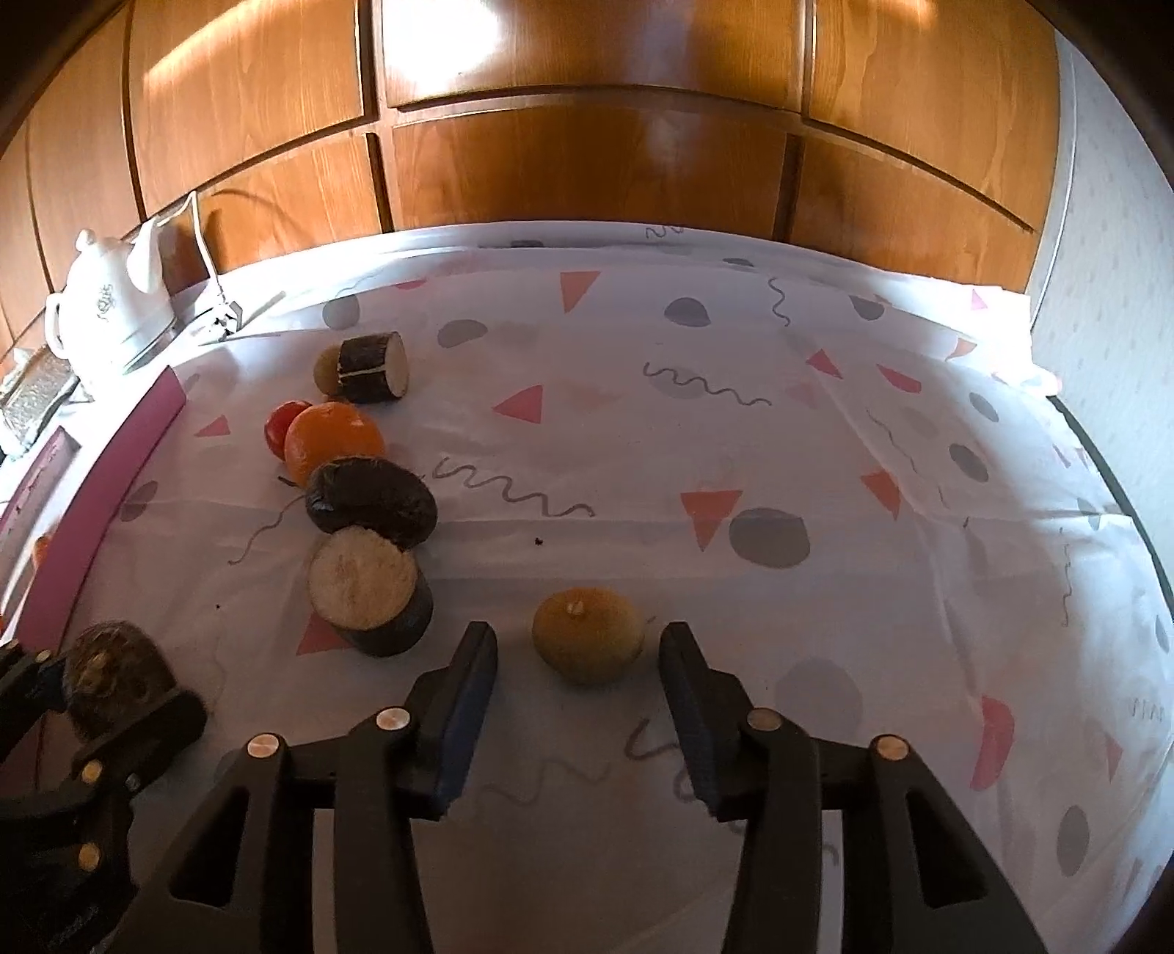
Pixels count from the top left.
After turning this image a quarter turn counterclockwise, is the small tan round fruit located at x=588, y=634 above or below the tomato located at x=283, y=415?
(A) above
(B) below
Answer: A
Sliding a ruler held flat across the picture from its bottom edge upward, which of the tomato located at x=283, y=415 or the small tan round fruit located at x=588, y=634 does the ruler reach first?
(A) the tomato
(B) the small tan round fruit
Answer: B
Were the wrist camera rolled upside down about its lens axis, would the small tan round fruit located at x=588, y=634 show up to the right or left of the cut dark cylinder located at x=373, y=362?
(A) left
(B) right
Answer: A
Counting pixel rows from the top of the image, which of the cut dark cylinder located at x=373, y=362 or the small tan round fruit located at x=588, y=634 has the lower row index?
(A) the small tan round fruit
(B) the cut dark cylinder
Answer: B
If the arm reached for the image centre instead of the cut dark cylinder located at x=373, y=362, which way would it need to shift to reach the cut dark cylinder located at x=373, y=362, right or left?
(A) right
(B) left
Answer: B
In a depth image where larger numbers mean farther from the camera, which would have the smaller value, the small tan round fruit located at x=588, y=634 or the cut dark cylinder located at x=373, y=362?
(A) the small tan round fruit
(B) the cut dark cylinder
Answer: A
